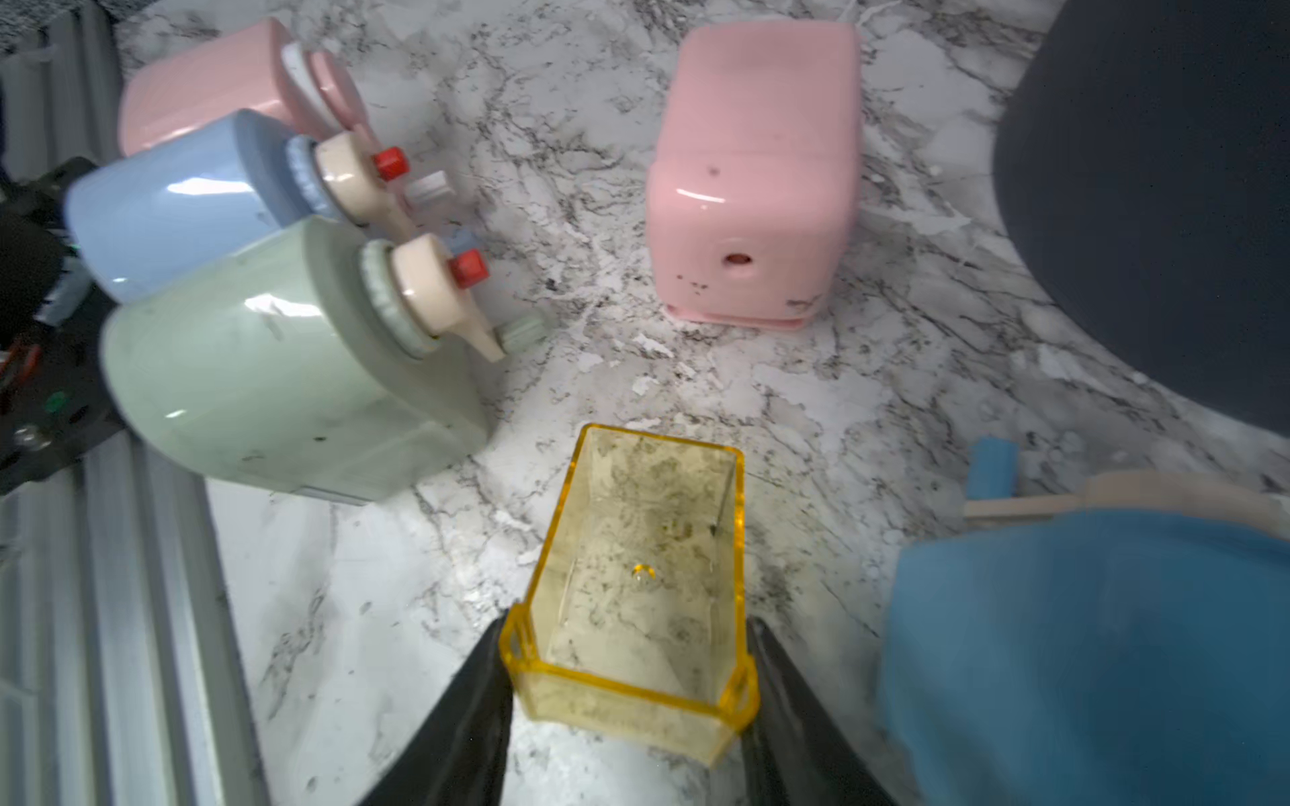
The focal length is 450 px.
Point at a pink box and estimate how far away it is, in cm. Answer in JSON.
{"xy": [754, 172], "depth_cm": 11.0}
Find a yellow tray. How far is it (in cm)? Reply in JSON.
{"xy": [625, 650], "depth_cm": 14.9}
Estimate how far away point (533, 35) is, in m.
0.266
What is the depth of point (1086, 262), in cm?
14.7
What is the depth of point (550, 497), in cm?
17.1
